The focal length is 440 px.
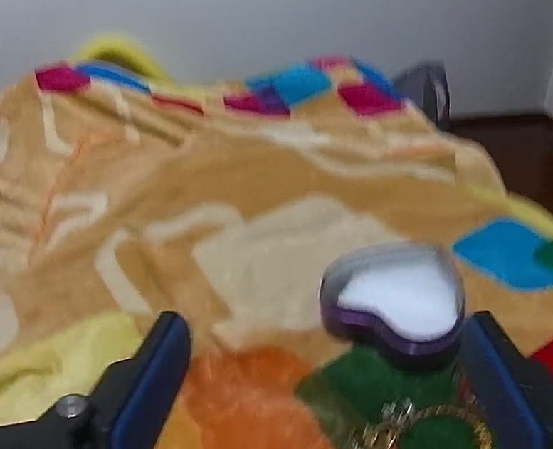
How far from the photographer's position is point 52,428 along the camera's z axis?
69mm

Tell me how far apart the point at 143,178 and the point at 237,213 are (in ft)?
0.379

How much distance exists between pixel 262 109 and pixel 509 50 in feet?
5.013

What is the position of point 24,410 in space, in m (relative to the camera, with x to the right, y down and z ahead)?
(-0.143, 0.104, 0.200)

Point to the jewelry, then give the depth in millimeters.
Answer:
(430,440), 224 millimeters

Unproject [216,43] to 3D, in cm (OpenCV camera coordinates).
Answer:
(-21.7, -61.6, 141.1)

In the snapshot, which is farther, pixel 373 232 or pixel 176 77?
pixel 176 77

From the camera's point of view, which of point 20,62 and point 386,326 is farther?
point 20,62

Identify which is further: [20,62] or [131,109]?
[20,62]

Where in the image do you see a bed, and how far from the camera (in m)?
[183,188], 0.435 m

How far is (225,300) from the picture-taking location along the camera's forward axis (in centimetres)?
33.5

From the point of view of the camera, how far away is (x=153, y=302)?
12.73 inches

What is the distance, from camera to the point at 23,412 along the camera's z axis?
0.655 ft

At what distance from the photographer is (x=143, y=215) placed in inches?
16.18

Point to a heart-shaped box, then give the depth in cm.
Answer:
(393, 305), 29.7 cm

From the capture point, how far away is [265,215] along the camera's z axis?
421 mm

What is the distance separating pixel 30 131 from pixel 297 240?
0.467 metres

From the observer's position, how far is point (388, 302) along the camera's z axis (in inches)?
11.86

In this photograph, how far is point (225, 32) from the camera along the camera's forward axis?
54.91 inches
